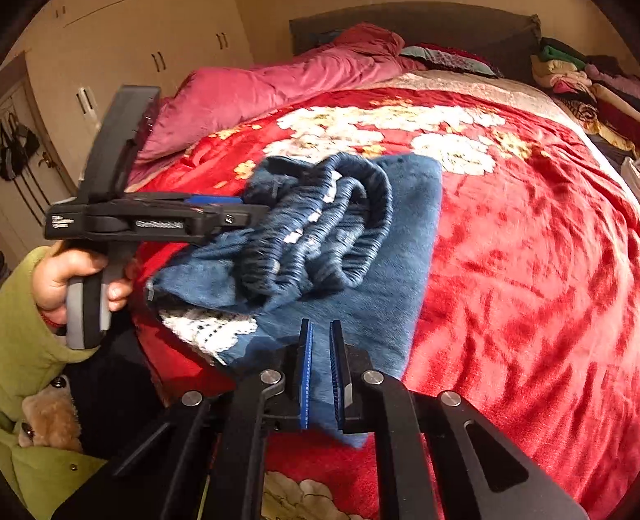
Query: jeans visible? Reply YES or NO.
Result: YES.
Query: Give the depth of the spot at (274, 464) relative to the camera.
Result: About 10.8 cm.
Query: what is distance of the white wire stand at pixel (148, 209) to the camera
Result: Not in the image.
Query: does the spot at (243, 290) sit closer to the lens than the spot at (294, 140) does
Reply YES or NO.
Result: YES.
